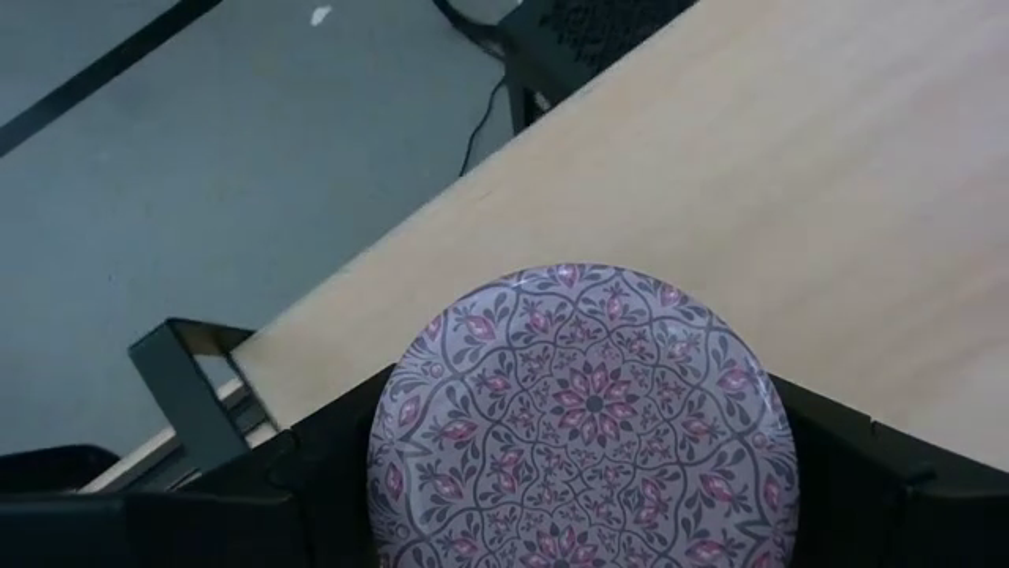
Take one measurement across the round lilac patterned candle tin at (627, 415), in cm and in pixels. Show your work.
Real span: about 5.8 cm
Edge pixels: (376, 415), (785, 415)
Apparent span = 785 - 376 = 409 px
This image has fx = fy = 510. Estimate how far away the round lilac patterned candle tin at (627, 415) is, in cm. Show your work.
Distance from the camera = focal length * real span / apparent span = 510 * 5.8 / 409 = 7.2 cm
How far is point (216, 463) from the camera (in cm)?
9.8
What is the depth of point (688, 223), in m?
0.13
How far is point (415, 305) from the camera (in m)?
0.13
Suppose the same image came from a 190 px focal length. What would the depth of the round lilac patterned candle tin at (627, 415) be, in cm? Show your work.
Distance from the camera = focal length * real span / apparent span = 190 * 5.8 / 409 = 2.7 cm
